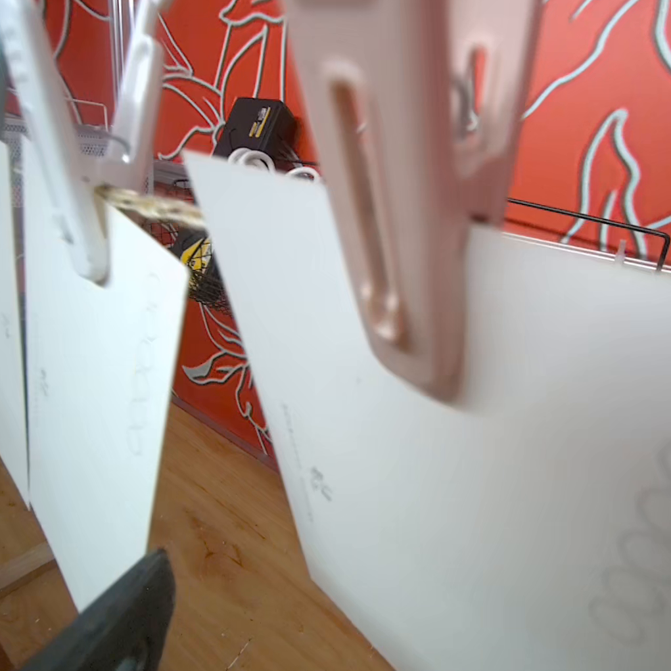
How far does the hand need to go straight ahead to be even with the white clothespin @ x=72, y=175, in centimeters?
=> Around 4.1 centimeters to go.
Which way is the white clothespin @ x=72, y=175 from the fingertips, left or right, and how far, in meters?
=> About 0.073 meters to the left, I think.
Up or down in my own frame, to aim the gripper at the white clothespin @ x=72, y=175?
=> Move up.
